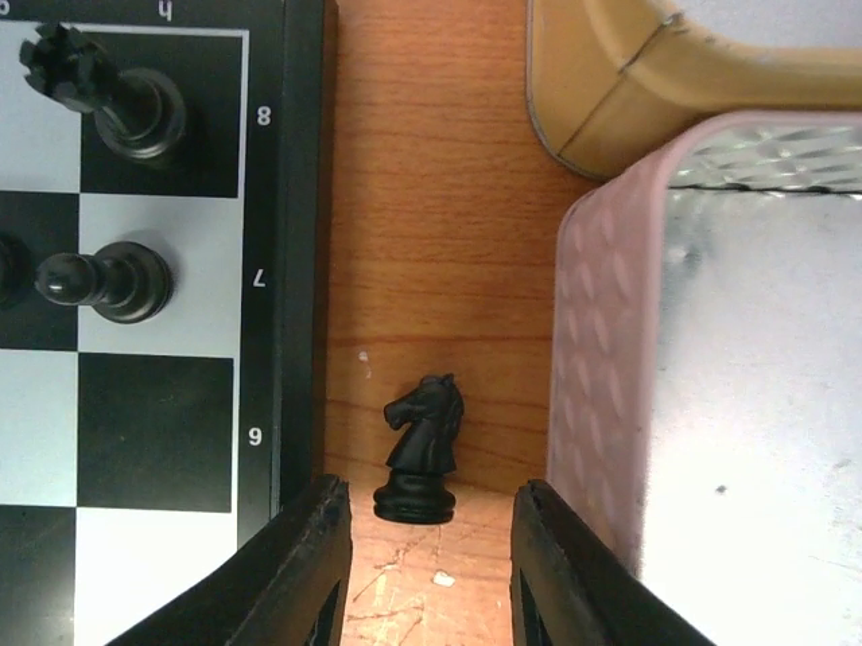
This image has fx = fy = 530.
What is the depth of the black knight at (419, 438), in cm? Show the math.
Real size ≈ 3.1 cm
Edge pixels: (411, 522), (426, 378)
Size in pixels = √((426 − 411)² + (522 − 378)²) = 145 px
Distance from the camera = focal length × real size ÷ size in pixels = 530 × 3.1 ÷ 145 = 11.3 cm
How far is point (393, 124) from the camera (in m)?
0.118
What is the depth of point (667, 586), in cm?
11.9
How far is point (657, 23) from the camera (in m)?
0.063
